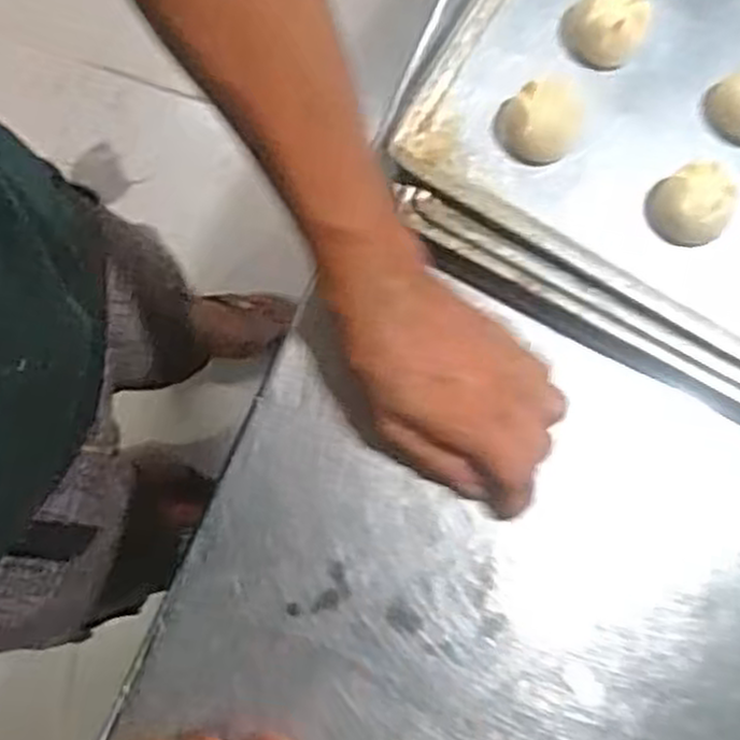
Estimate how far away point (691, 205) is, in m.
0.42
